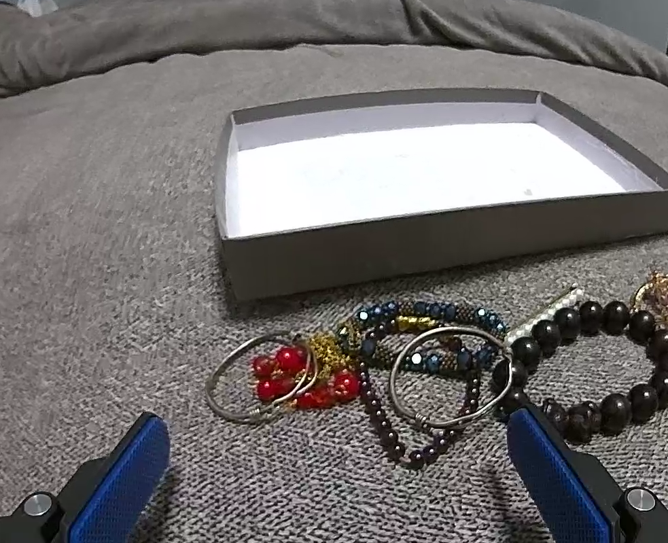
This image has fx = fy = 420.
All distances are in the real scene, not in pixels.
How far does point <581, 135> sit from point <551, 436>?
319 millimetres
What's the depth to point <551, 436>?
88 millimetres
Find the distance between point <624, 394> and the camera.
137 millimetres
